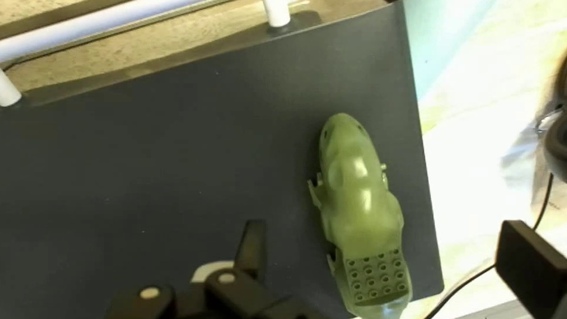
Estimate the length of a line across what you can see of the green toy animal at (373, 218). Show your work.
True size ≈ 4.6 cm
Edges: (324, 231), (401, 211)
Size in the image = √((401 - 324)² + (231 - 211)²) = 80 px
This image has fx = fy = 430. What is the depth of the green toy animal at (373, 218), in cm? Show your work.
Depth = focal length × true size / size in the image = 430 × 4.6 / 80 = 24.7 cm
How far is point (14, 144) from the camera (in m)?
0.232
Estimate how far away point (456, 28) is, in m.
0.367
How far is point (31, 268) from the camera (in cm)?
26.7
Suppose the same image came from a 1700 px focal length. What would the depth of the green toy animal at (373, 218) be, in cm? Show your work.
Depth = focal length × true size / size in the image = 1700 × 4.6 / 80 = 97.7 cm
